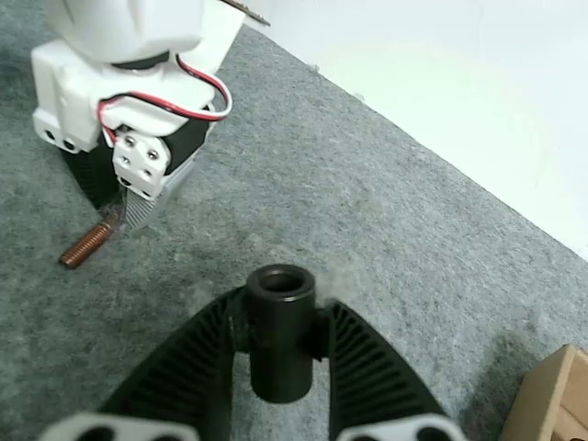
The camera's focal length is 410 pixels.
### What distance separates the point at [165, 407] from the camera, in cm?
It's roughly 7.8cm from the lens.

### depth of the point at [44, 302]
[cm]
Close to 19.0cm.

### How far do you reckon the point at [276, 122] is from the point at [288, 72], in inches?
~4.1in

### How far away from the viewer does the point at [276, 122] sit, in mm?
Maybe 372mm.

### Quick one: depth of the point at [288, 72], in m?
It's about 0.448m away.

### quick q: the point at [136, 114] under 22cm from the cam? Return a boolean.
True

